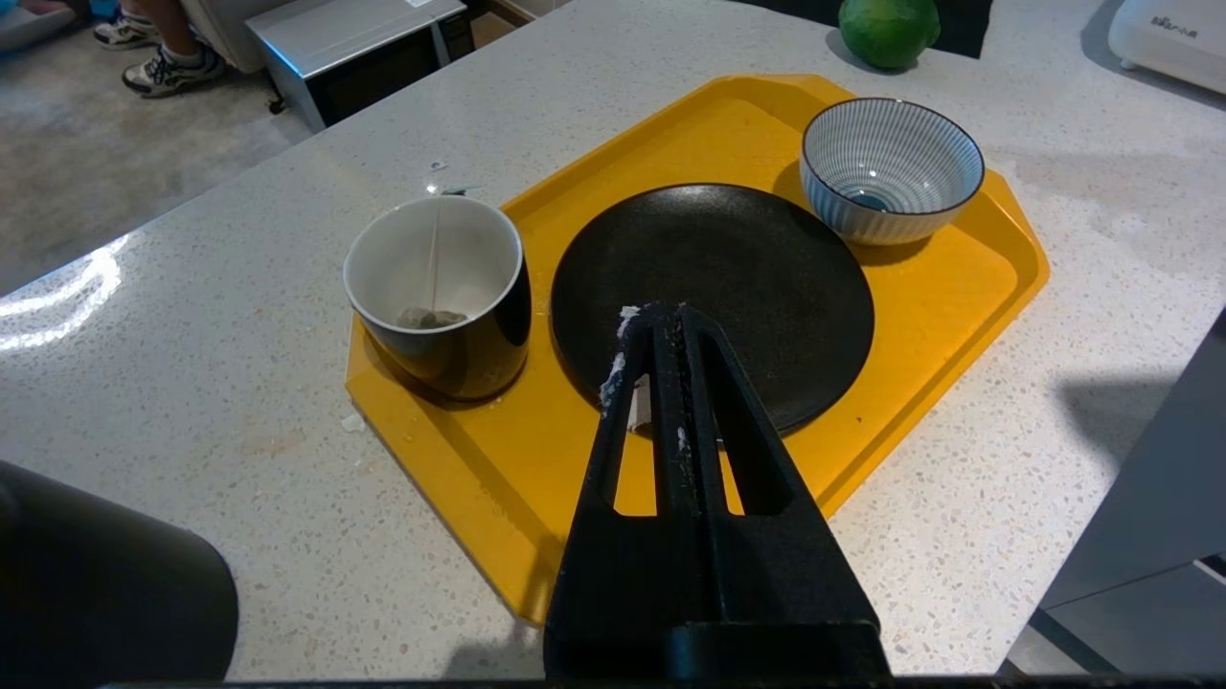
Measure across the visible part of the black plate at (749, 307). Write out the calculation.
True size: about 20.6 cm
Edges: (554, 274), (873, 328)
Size in the image = sqrt((873 - 554)^2 + (328 - 274)^2) = 324 px
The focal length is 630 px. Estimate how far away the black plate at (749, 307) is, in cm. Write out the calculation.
Depth = focal length * true size / size in the image = 630 * 20.6 / 324 = 40.1 cm
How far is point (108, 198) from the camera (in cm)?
163.9
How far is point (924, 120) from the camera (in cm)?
44.1
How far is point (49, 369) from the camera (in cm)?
40.7
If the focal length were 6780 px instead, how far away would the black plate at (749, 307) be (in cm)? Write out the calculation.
Depth = focal length * true size / size in the image = 6780 * 20.6 / 324 = 431.1 cm
